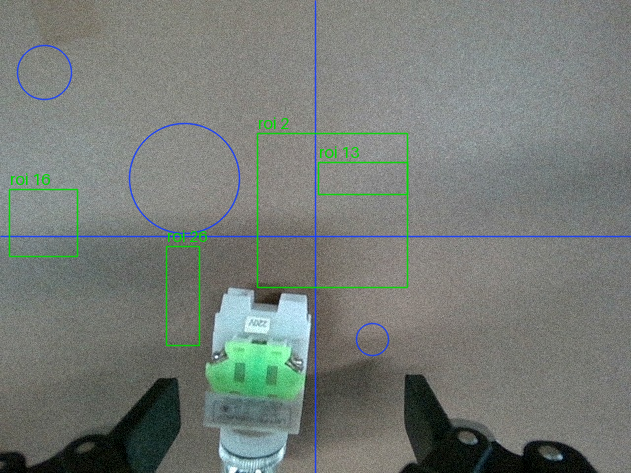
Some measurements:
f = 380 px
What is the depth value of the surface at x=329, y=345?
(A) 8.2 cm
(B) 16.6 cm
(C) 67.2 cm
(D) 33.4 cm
B
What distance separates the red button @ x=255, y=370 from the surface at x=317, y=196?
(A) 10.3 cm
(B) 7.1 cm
B
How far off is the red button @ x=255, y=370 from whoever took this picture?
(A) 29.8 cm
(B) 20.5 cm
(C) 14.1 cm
C
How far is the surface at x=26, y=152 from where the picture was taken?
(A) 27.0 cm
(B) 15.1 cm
B
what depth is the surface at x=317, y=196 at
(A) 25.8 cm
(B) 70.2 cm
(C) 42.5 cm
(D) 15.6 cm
D
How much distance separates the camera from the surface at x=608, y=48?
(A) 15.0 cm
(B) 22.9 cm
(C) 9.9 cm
A
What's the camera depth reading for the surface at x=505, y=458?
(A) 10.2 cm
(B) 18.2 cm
A
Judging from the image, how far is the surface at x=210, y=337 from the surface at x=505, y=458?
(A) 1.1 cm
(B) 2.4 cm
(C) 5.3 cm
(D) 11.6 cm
D
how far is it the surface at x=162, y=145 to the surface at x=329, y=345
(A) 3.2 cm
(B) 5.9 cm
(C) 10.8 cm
C
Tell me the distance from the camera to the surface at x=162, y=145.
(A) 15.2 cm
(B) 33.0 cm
A
